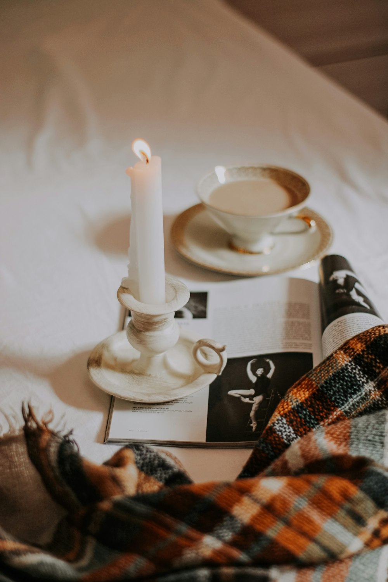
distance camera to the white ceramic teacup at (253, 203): 80.7 centimeters.
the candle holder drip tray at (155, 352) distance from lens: 63.0 centimeters.
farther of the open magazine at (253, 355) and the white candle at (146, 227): The open magazine.
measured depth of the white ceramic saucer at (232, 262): 79.7 centimeters.
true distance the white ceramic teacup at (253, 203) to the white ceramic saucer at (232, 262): 6.6 centimeters.
